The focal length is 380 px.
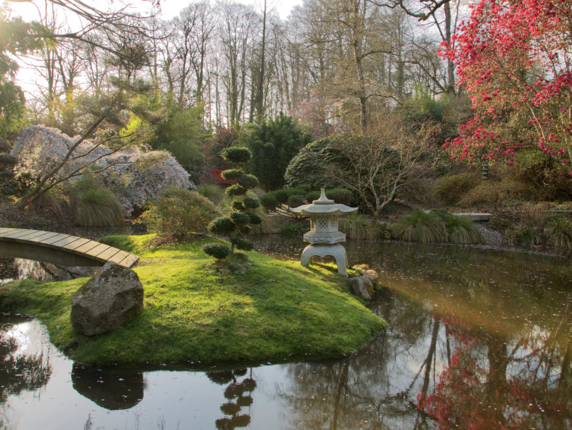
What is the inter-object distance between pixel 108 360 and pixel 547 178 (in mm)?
13933

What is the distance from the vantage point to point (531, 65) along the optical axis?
1016 cm

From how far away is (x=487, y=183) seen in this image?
13.7 m

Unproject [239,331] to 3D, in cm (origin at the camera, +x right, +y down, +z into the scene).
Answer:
(-46, 115, 384)

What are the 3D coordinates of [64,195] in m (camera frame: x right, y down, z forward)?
(-6.31, -0.57, 11.21)

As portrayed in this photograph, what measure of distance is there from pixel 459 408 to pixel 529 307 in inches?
125

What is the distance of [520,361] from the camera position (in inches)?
142

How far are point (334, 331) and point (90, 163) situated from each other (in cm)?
898

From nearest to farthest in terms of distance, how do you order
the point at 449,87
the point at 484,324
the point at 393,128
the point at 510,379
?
the point at 510,379
the point at 484,324
the point at 393,128
the point at 449,87

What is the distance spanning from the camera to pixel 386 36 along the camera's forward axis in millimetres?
17690

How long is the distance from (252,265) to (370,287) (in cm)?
190

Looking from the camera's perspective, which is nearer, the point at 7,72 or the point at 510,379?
the point at 510,379

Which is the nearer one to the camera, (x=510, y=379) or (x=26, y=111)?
(x=510, y=379)

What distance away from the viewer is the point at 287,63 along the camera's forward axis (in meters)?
27.7

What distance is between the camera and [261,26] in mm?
24716

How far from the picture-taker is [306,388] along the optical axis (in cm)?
314

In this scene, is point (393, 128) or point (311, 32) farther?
point (311, 32)

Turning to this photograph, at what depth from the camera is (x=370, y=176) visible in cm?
1223

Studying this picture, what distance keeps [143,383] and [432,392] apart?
7.67 feet

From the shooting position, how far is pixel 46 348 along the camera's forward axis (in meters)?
3.72

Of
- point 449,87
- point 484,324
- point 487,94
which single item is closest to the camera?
point 484,324

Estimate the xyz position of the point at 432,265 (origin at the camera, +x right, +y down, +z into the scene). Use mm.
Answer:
(3023, 1035, 7870)

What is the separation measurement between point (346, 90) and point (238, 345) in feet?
43.9
